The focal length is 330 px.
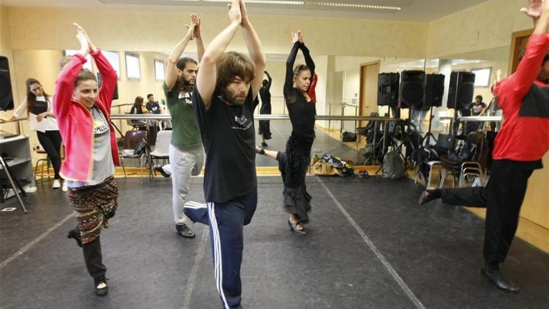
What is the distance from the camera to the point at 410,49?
243 inches

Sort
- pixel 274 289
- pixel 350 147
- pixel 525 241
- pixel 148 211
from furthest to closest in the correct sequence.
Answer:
pixel 350 147, pixel 148 211, pixel 525 241, pixel 274 289

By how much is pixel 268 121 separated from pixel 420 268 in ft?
16.8

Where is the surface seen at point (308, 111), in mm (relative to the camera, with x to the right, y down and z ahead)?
(299, -379, 2912)

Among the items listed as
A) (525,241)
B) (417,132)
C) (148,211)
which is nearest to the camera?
(525,241)

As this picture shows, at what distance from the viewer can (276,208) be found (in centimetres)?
388

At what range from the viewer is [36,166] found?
5.19 metres

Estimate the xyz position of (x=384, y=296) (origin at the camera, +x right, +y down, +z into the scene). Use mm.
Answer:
(746, 963, 2240)

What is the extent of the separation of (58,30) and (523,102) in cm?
639

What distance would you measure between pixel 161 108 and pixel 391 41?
482 centimetres

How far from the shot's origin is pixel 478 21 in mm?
4969

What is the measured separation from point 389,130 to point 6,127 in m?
6.33

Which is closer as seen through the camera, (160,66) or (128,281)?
(128,281)

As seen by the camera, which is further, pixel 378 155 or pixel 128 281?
pixel 378 155

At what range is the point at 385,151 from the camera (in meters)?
5.78

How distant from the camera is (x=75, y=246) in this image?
2.93m

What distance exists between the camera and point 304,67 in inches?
112

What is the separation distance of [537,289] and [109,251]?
10.9ft

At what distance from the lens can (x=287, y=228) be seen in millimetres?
3340

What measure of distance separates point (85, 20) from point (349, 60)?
5277 mm

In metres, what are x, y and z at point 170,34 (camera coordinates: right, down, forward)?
(-1.79, -2.06, 5.66)

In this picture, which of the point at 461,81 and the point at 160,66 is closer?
the point at 461,81

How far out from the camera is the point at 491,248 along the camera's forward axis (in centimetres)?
236
